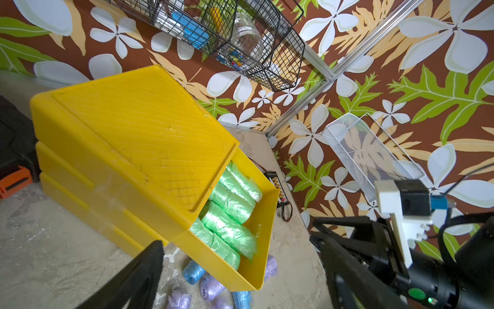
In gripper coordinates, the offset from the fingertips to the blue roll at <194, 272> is 0.10 m to the left, 0.27 m down and 0.15 m forward.
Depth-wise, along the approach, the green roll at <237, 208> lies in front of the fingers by 0.16 m.
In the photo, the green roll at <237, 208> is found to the left of the gripper.
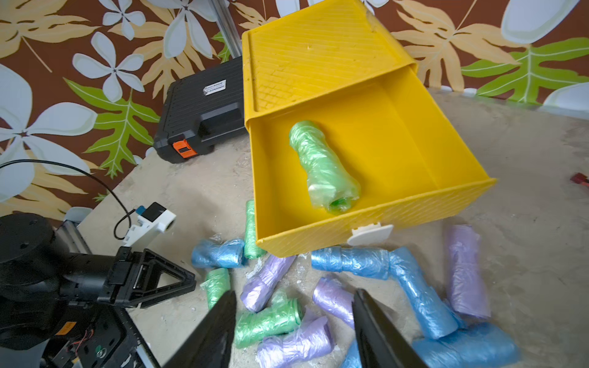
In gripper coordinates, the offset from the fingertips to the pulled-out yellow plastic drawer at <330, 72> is 0.04 m to the right, 0.09 m up and 0.20 m forward.
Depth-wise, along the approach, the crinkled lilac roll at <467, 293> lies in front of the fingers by 0.11 m.
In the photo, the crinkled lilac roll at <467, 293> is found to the right of the gripper.
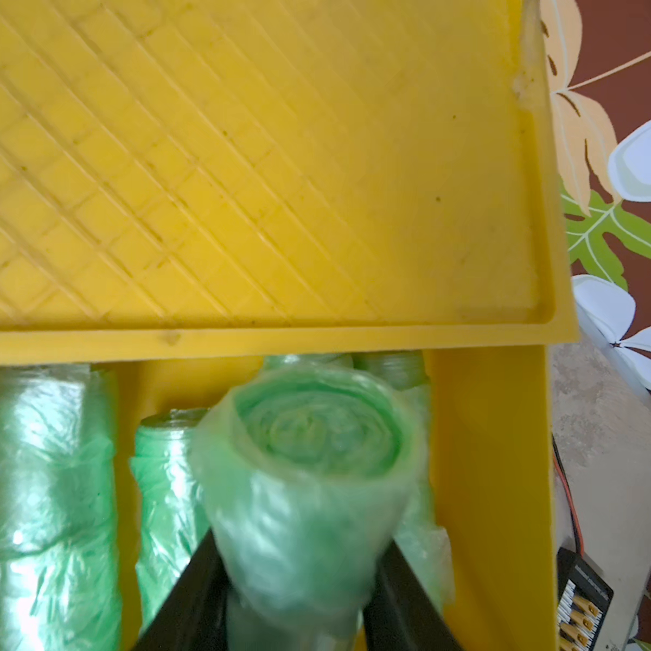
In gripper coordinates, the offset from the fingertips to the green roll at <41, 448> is 0.07 m to the left, 0.01 m up and 0.01 m forward.
